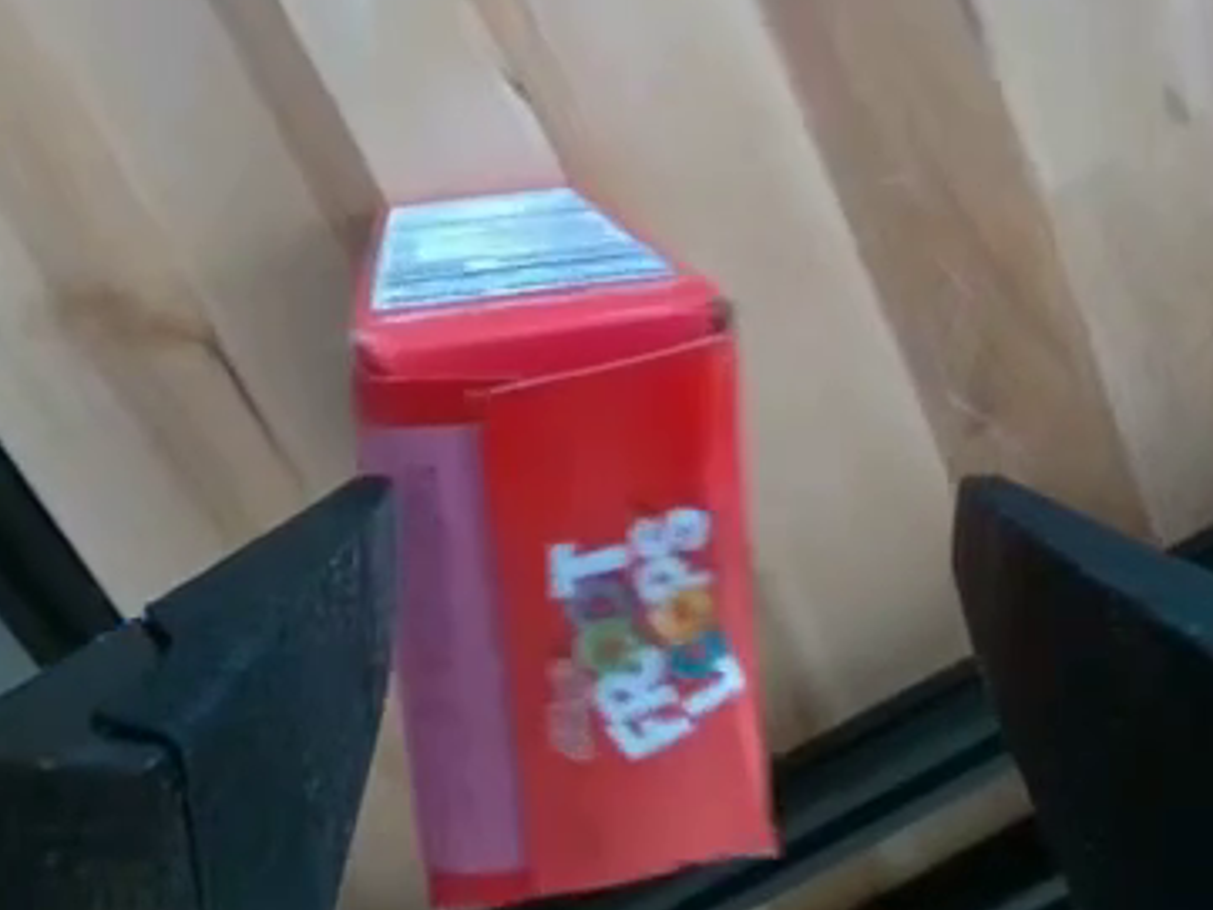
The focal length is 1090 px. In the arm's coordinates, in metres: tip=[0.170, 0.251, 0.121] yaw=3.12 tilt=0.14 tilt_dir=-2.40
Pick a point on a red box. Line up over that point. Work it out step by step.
Red box: pixel (546, 340)
Spot straight below the gripper: (676, 484)
Offset right in the image ≈ -0.013 m
Offset up in the image ≈ 0.016 m
Image right, in the arm's axes = (cos(yaw), sin(yaw)) = (cos(3.12), sin(3.12)) = (-1.000, 0.022)
Image up, in the arm's axes = (-sin(yaw), cos(yaw)) = (-0.022, -1.000)
Move = offset right * image right + offset up * image up = -0.013 * (-1.000, 0.022) + 0.016 * (-0.022, -1.000) = (0.013, -0.016) m
Target = tip + move = (0.170, 0.251) + (0.013, -0.016) = (0.183, 0.235) m
Distance to move = sqrt(0.013^2 + (-0.016)^2) = 0.021 m
Lined up before the move (within 0.02 m)? 0.021 >= 0.02, so no
